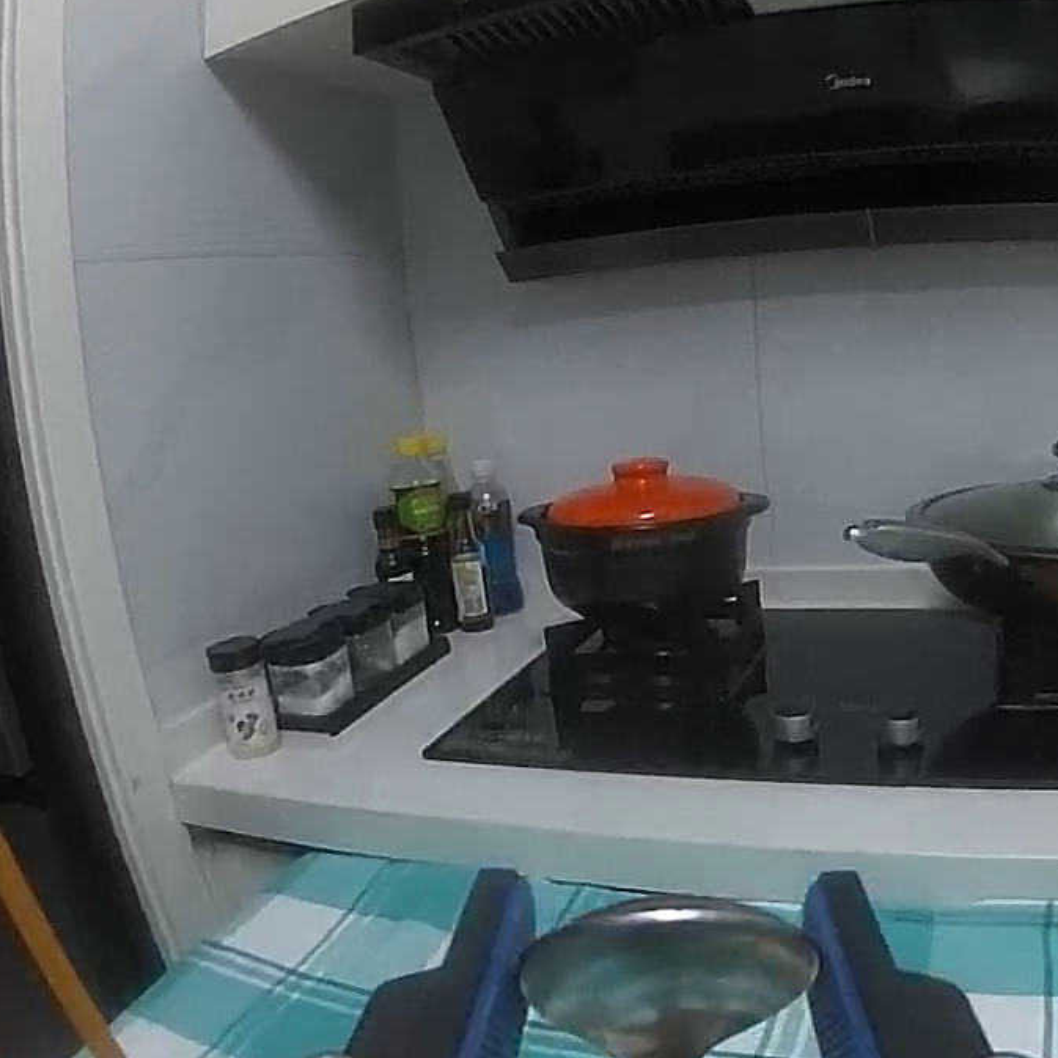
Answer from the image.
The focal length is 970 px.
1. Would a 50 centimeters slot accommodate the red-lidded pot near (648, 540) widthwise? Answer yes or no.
yes
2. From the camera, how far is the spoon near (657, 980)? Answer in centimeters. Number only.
11.1
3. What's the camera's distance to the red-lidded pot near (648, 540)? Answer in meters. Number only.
0.878
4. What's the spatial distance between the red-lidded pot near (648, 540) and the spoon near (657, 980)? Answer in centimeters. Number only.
77.9
